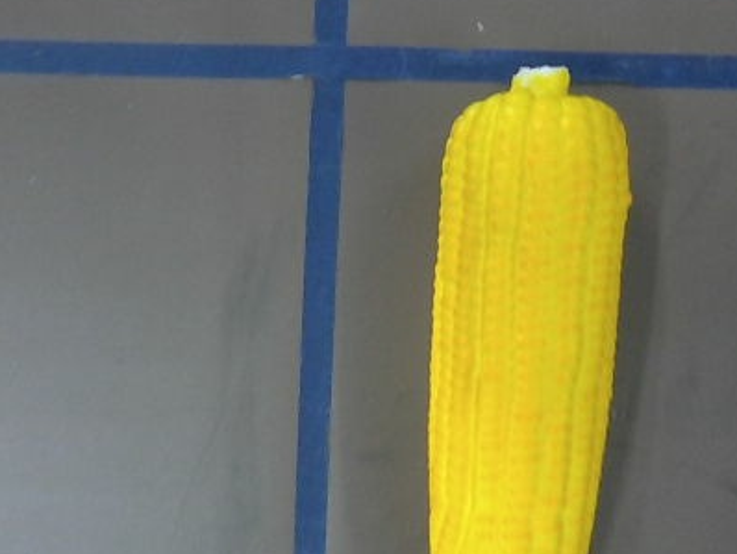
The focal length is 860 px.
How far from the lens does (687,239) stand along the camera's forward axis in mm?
256

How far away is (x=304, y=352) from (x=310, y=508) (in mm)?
48

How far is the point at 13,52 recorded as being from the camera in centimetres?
26.0

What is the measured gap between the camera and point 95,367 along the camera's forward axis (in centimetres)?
26.3

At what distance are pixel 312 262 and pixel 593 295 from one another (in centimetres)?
8.5

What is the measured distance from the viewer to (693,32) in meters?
0.254

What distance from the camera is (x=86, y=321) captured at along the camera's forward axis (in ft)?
0.860

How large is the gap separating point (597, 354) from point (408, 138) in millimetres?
86

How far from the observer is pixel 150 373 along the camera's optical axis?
26.2 cm

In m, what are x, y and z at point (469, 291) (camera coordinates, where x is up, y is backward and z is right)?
(-0.004, -0.222, 0.026)

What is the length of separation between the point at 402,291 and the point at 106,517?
0.116 meters

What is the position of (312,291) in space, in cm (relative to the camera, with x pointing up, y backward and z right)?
(-0.5, -26.0, -1.7)

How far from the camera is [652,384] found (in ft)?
0.846

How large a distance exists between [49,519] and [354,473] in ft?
0.318

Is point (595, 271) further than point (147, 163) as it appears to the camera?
No

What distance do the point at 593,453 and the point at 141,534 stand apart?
140mm

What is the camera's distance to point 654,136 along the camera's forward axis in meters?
0.255

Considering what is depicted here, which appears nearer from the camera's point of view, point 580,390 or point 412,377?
point 580,390

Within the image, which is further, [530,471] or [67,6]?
[67,6]

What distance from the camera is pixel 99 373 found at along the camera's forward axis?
26.3cm

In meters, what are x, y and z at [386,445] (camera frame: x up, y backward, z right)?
(-0.051, -0.261, 0.005)
